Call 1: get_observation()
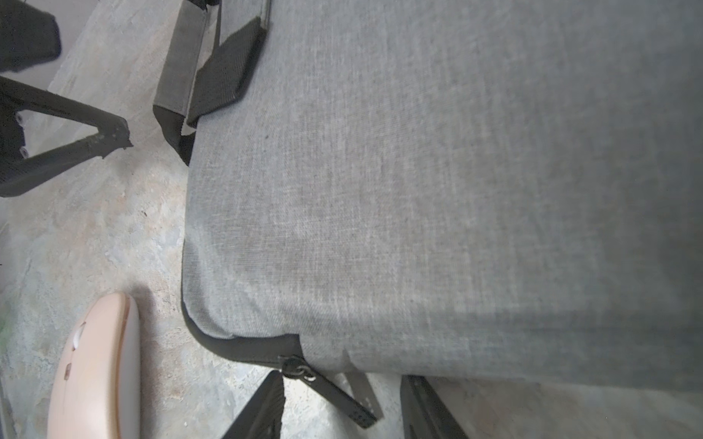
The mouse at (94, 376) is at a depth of 13.4 cm.
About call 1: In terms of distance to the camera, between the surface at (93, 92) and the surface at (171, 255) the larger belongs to the surface at (93, 92).
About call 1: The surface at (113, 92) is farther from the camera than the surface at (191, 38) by 8.3 cm.
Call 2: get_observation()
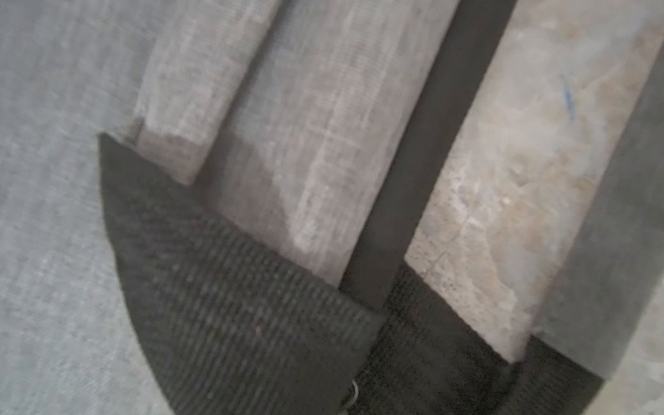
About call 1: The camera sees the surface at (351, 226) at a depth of 8.3 cm.
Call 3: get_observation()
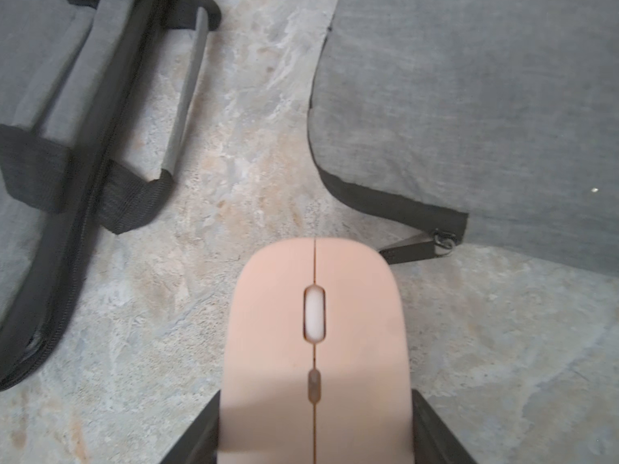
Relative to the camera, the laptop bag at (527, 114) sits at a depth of 10.6 cm.
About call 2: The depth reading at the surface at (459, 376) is 9.1 cm.
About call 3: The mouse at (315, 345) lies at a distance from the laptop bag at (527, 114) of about 11.7 cm.
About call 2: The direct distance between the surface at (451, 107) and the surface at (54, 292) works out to 9.6 cm.
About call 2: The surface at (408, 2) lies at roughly 7.9 cm from the camera.
